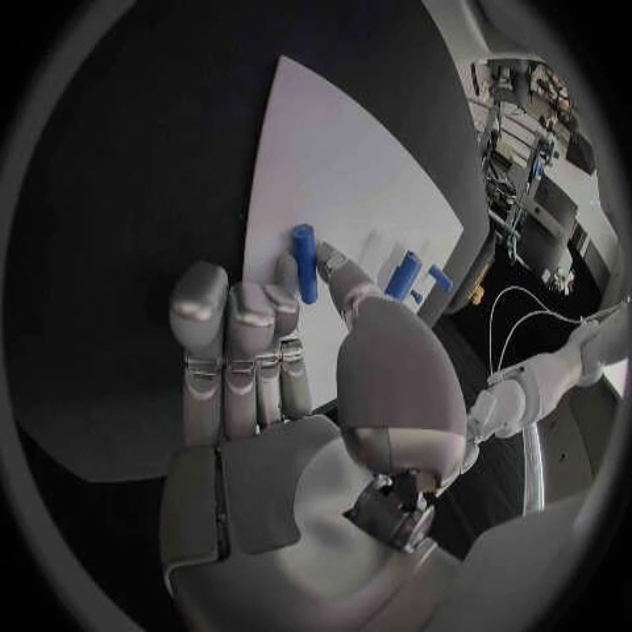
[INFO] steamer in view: No
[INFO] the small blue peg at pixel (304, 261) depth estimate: 11.7 cm
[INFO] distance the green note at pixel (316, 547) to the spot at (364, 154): Not in frame
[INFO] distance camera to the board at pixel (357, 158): 9.9 cm
